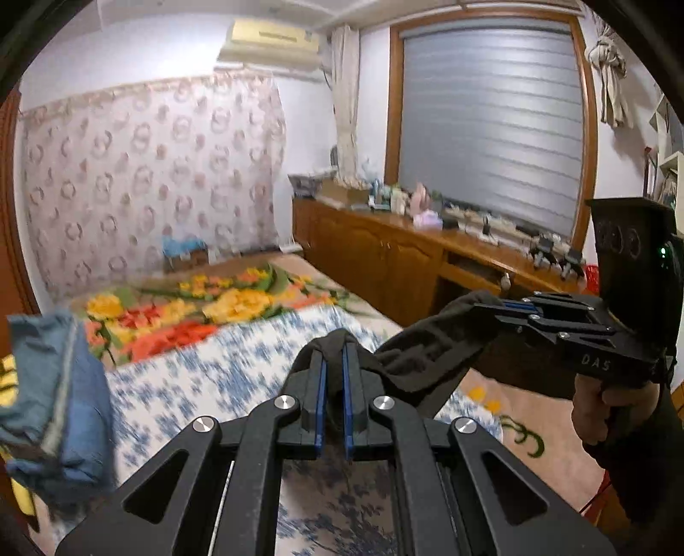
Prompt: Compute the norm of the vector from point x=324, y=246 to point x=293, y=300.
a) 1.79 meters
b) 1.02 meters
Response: b

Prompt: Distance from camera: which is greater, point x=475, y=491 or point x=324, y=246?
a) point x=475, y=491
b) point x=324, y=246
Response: b

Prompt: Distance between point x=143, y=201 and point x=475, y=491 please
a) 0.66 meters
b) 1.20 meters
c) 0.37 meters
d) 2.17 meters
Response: d

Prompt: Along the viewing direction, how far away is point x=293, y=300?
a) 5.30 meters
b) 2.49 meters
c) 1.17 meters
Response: c

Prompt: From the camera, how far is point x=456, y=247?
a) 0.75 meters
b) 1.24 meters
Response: b

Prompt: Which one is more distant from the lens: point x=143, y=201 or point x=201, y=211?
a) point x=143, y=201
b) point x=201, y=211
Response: b

